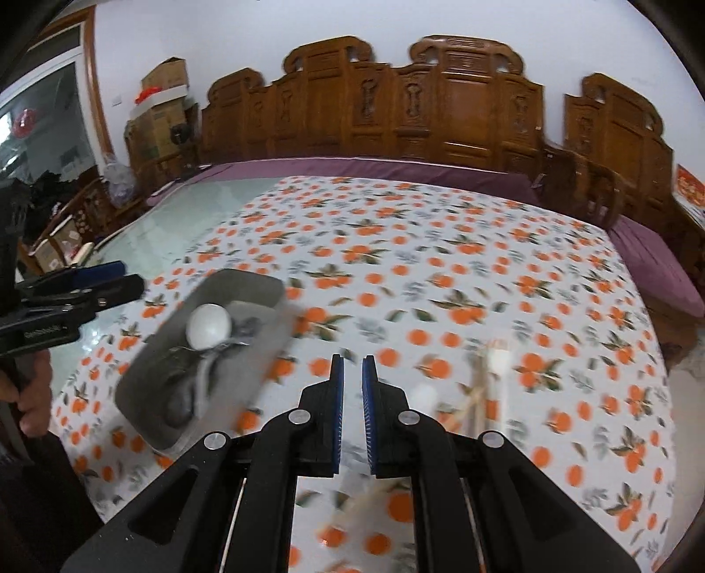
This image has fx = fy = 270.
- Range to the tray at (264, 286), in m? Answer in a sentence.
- I'd estimate 0.30 m.
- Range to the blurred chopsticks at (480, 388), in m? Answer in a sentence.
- I'd estimate 0.22 m.
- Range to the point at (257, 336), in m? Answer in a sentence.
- I'd estimate 0.23 m.
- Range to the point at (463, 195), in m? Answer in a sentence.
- I'd estimate 0.53 m.
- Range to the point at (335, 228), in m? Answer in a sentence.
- I'd estimate 0.45 m.
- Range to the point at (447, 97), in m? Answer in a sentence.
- I'd estimate 0.89 m.
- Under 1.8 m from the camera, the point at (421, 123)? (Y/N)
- Y.
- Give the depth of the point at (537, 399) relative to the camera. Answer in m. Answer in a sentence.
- The depth is 0.20 m.
